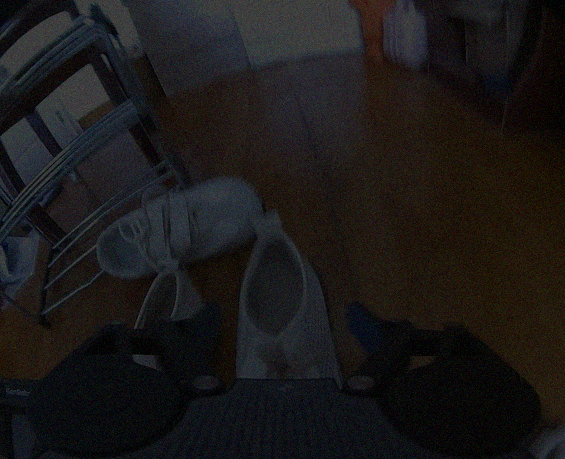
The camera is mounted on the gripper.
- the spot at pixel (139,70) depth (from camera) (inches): 37.7
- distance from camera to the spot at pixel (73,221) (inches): 21.8
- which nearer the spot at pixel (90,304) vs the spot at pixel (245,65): spot at pixel (90,304)
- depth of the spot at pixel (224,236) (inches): 12.9
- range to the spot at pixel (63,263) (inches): 17.6
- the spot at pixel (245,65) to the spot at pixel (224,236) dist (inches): 41.7
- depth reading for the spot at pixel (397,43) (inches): 25.5
